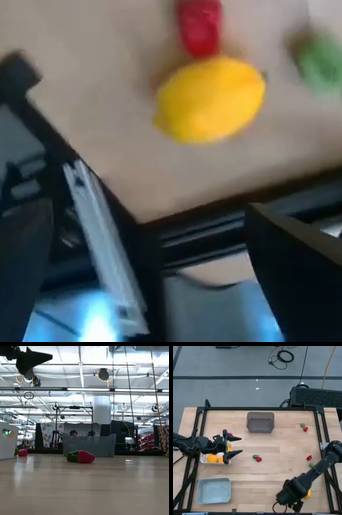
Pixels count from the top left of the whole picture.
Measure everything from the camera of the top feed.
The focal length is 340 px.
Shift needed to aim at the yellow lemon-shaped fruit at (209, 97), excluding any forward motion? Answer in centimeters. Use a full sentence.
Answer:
Getting the TCP in line with the yellow lemon-shaped fruit at (209, 97) takes 3.9 centimetres to the right and 1.9 centimetres up.
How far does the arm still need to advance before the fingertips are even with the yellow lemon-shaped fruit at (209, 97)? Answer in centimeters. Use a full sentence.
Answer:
The gripper's remaining advance to be level with the yellow lemon-shaped fruit at (209, 97) is 9.3 centimetres.
